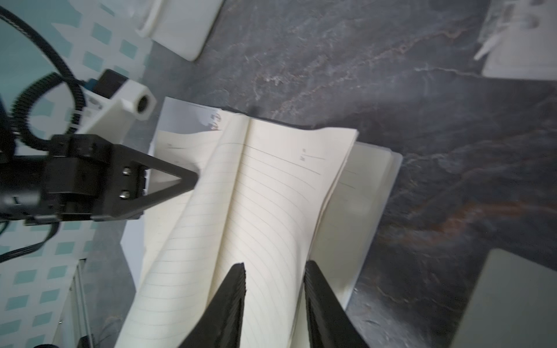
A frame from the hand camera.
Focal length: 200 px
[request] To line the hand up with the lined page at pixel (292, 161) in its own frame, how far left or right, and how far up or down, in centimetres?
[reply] Go 1.4 centimetres to the right and 2.1 centimetres up.
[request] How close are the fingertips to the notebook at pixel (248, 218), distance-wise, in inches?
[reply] Estimated at 3.4 inches.
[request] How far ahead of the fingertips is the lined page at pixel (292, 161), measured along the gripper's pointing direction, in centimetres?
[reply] 8.4 centimetres along the approach axis.
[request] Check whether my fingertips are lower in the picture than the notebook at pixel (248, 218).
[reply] Yes.
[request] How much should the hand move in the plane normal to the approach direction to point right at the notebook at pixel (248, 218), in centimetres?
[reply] The in-plane displacement from the gripper axis to the notebook at pixel (248, 218) amounts to 2.4 centimetres to the left and 2.9 centimetres down.
